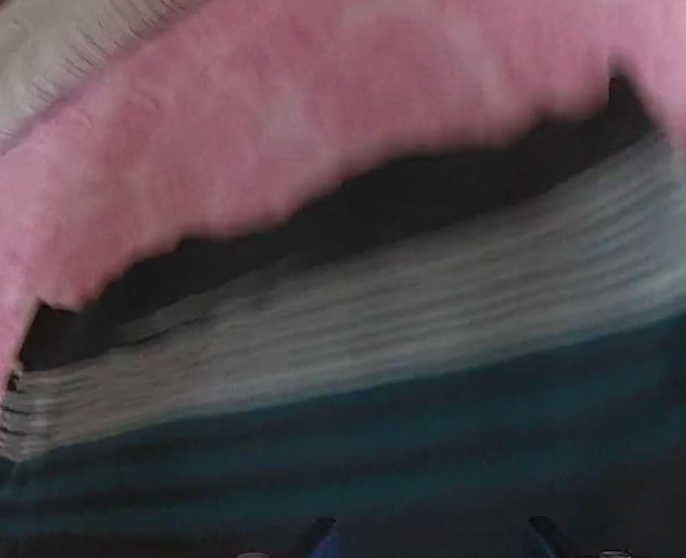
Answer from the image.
depth of point column 684, row 5 10.7 inches
So how far away from us is point column 647, row 513 in this picture? 6.2 inches
I want to know how far point column 601, row 22 is from the camera. 12.1 inches
I need to know if point column 595, row 405 is closer than 4 inches to the camera. no
How far away does point column 283, row 356 sit from the point where this was shot? 10.9 inches
For this image, determine the depth of point column 252, row 60. 20.1 inches
